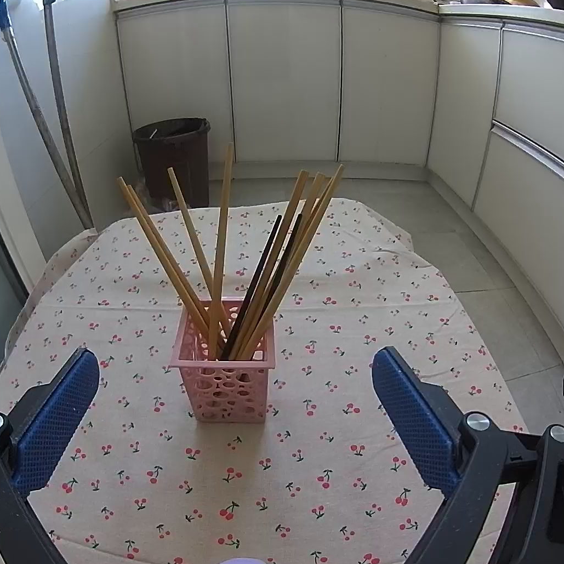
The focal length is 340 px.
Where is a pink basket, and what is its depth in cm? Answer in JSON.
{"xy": [232, 393], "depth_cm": 26.1}
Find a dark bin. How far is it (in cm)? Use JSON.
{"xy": [175, 143], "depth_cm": 95.4}
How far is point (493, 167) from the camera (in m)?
0.778
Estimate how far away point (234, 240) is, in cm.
52.9
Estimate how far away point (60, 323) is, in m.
0.407
